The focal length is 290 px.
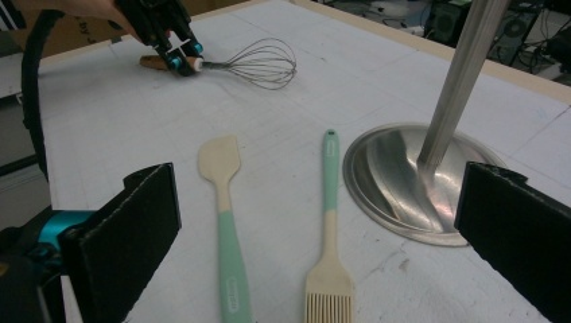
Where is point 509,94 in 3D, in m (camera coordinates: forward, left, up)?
(0.345, -0.266, 0.078)

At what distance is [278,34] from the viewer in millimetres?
529

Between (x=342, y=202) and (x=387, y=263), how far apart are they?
6.1 cm

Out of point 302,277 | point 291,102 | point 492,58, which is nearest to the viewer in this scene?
point 302,277

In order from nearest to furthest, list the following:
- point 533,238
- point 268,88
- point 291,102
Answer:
point 533,238 < point 291,102 < point 268,88

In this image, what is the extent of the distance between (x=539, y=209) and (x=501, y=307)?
16.5 centimetres

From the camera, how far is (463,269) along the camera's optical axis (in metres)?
0.201

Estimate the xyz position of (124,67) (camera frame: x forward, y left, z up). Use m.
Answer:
(0.476, 0.263, 0.152)

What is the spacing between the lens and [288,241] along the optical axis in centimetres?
22.7

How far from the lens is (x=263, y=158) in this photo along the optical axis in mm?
297

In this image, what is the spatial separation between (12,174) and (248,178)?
58.65 inches

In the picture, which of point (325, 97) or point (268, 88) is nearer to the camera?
point (325, 97)

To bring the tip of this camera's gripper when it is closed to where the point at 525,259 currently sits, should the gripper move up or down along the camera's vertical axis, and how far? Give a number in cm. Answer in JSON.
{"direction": "down", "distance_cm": 1.6}

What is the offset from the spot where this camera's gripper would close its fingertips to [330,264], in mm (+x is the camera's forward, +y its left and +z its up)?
(93, -23, -67)

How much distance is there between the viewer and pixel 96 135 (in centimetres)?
34.7

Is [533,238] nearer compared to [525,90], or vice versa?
[533,238]

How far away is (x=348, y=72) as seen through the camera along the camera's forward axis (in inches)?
16.24

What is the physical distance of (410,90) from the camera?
1.204ft

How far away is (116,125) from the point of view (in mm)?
358

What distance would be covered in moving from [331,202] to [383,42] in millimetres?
347

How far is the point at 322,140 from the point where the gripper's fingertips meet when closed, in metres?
0.202

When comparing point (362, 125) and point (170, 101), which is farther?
point (170, 101)

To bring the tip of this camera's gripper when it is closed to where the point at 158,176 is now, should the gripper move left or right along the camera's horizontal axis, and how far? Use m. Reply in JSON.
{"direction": "left", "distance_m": 0.044}

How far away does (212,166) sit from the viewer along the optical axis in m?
0.293

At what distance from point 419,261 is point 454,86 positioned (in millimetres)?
124

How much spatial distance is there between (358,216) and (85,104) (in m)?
0.392

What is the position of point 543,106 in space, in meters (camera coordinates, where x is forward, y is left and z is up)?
(0.324, -0.288, 0.060)
